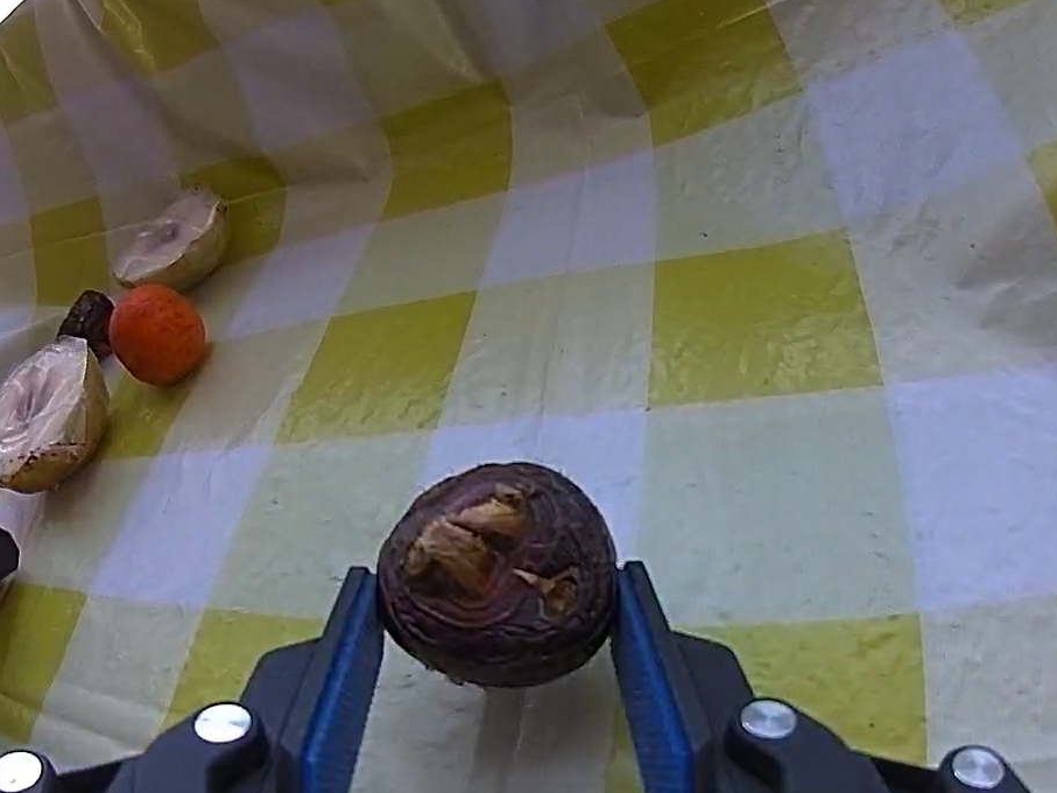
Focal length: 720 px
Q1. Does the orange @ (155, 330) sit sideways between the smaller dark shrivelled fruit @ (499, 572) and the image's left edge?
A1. yes

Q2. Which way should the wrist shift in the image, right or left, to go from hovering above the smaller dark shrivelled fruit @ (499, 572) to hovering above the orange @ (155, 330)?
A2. left

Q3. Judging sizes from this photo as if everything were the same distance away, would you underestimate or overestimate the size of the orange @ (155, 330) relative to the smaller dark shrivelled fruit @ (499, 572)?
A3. underestimate

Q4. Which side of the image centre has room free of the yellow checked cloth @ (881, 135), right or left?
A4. left

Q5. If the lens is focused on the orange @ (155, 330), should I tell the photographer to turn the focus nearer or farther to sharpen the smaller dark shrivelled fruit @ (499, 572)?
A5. nearer

